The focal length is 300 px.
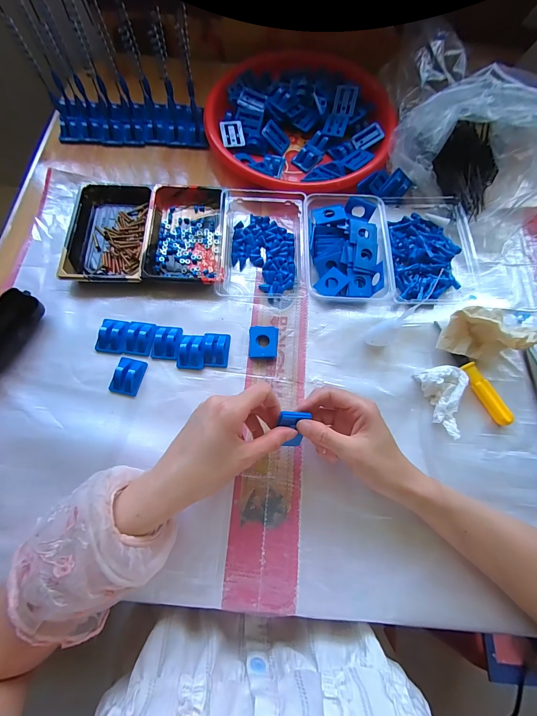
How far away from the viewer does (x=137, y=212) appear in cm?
45.4

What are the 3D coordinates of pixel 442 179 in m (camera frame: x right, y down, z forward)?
(0.271, -0.277, 0.468)

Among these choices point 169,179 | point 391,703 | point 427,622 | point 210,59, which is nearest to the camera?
point 391,703

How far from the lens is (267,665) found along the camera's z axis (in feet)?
1.003

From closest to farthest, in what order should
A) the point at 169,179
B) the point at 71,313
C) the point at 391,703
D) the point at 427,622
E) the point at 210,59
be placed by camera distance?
the point at 391,703, the point at 427,622, the point at 71,313, the point at 169,179, the point at 210,59

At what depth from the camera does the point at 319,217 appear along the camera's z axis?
0.428 metres

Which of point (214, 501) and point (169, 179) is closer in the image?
point (214, 501)

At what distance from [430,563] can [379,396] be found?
0.588 ft

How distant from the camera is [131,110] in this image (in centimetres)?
51.0

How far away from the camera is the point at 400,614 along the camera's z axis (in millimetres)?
299

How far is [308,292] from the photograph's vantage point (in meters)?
0.414

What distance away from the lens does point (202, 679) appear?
268 mm

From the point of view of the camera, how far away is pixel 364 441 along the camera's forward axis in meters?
0.291

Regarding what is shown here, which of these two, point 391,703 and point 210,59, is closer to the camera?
point 391,703

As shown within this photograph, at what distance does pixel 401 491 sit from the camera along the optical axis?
0.942 feet

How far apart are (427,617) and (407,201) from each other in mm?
539

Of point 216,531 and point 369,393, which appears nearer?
point 216,531

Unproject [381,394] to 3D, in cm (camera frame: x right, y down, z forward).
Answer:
(14.0, 4.5, 37.3)

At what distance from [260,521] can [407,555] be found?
0.157 m

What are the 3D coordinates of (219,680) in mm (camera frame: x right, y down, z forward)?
(-46, 300, 280)

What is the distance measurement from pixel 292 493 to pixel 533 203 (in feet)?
1.690

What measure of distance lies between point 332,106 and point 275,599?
0.699 metres

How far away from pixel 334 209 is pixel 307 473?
1.172 ft
